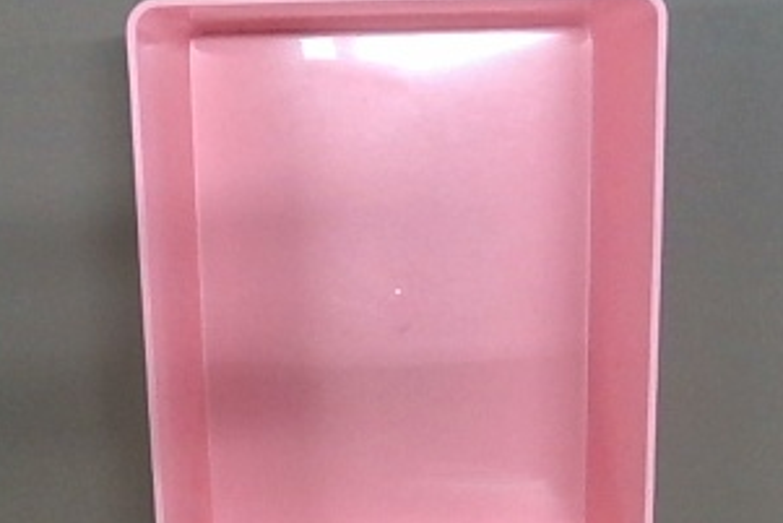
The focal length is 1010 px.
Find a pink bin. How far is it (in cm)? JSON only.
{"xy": [401, 191], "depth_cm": 55.4}
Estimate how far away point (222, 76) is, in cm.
54.4
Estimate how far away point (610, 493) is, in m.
0.538
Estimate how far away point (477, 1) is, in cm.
45.7
